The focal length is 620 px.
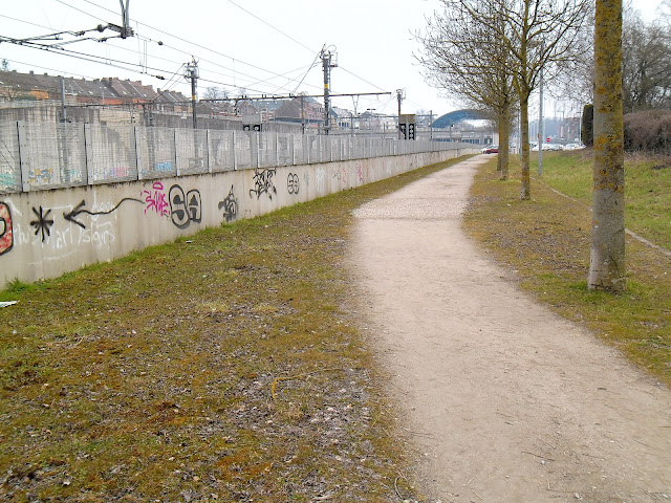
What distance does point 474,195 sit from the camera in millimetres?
24500

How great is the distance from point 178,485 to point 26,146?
278 inches

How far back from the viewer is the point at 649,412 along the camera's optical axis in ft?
15.4

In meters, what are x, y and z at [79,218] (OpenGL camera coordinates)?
(-4.19, 0.54, -10.19)

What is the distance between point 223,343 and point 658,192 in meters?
18.9

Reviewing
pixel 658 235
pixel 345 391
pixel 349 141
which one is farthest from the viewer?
pixel 349 141

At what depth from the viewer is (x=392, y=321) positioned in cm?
724

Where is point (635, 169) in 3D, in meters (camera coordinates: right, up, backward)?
(12.86, 3.52, -26.67)

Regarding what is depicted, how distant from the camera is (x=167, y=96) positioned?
71750 mm

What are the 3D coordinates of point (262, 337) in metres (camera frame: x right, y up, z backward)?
(-0.77, -0.92, -6.60)

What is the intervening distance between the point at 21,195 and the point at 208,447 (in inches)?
248

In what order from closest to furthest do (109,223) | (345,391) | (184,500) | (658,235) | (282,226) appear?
(184,500)
(345,391)
(109,223)
(658,235)
(282,226)

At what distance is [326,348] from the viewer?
20.5 ft

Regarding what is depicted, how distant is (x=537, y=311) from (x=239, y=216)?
10.7m

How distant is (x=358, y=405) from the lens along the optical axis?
4.90 metres

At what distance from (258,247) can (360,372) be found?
7.29 m

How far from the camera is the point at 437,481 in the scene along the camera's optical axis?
3.79 meters

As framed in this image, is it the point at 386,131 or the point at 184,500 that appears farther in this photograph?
the point at 386,131

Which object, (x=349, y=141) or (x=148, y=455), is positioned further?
(x=349, y=141)

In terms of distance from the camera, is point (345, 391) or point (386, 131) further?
point (386, 131)

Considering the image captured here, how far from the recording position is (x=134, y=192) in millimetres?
11797

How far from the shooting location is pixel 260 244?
42.7 ft

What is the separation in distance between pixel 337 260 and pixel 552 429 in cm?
689
